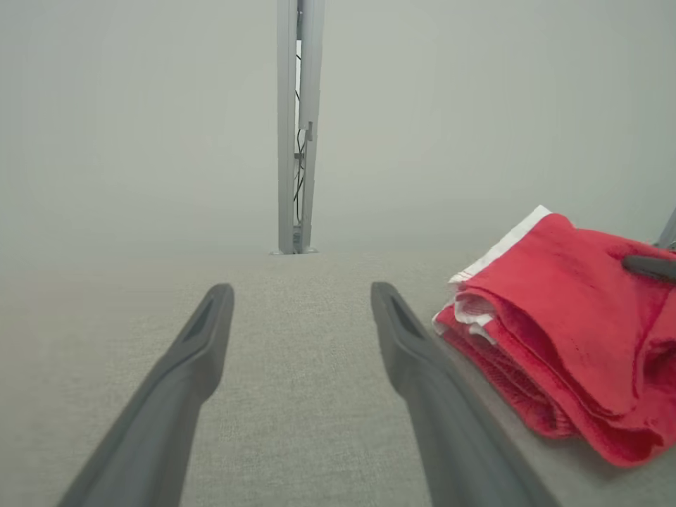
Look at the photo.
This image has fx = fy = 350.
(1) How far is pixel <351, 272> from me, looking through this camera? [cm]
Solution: 40.5 cm.
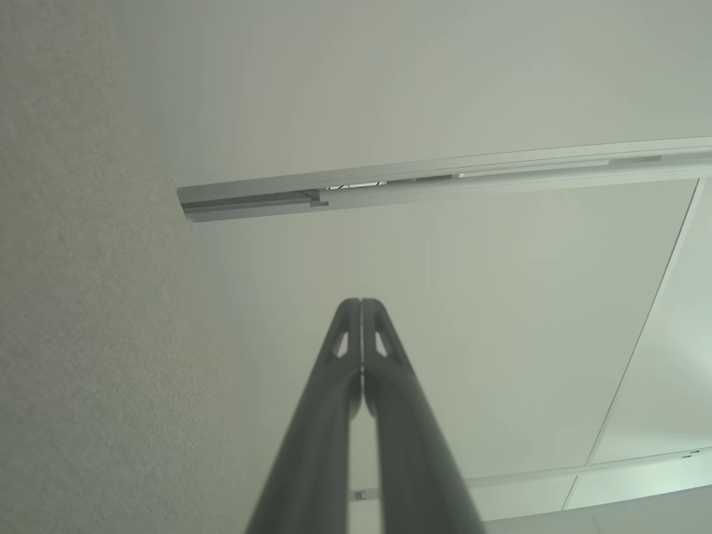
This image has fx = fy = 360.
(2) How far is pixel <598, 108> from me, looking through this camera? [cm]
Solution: 63.0 cm.
